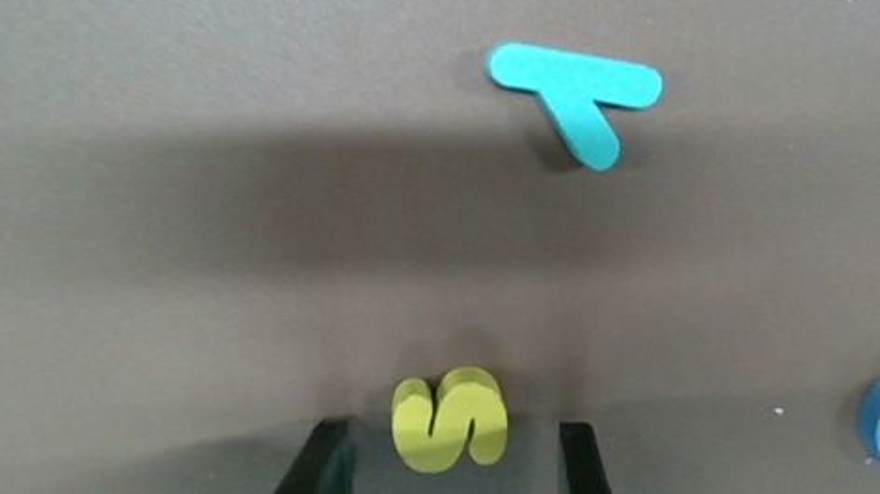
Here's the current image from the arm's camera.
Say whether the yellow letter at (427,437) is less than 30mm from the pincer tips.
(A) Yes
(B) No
A
